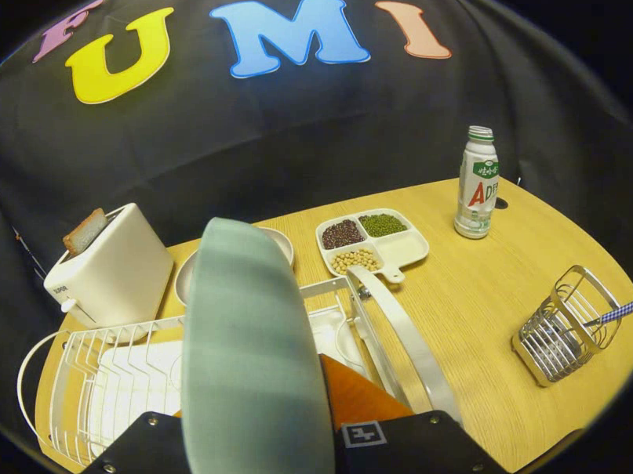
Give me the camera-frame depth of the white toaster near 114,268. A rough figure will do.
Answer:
10 inches
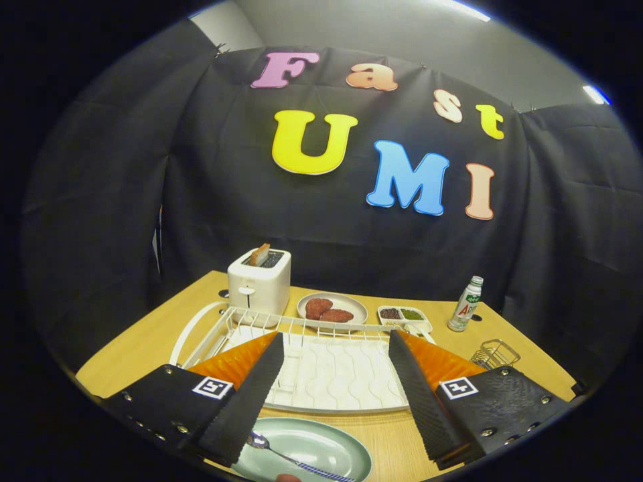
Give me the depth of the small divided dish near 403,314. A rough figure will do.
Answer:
24 inches
